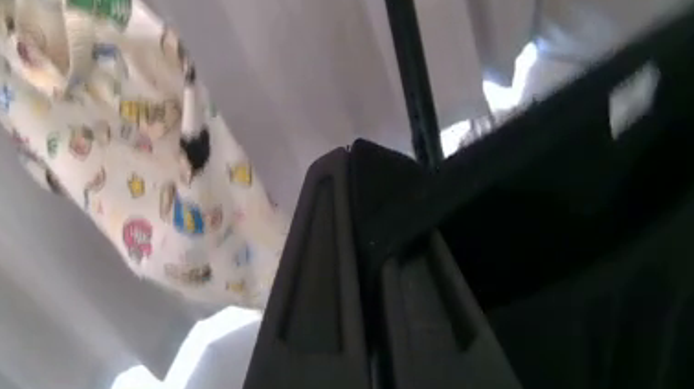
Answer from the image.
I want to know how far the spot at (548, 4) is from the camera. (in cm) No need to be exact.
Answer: 171 cm
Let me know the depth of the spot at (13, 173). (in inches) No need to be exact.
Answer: 40 in
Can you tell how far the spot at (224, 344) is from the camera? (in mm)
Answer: 1296 mm
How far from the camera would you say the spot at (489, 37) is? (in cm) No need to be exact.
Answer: 168 cm
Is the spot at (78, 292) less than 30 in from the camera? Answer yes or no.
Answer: no
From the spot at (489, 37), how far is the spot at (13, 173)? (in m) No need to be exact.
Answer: 1.25 m
